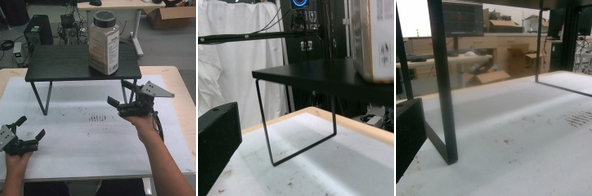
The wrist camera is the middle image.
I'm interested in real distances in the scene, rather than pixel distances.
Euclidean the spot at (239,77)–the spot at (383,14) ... 1.81m.
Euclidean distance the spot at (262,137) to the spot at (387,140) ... 0.36m.
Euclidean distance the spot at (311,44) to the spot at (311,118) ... 1.65m.
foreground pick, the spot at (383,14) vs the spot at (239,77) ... The spot at (383,14).
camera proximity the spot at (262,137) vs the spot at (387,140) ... The spot at (387,140).
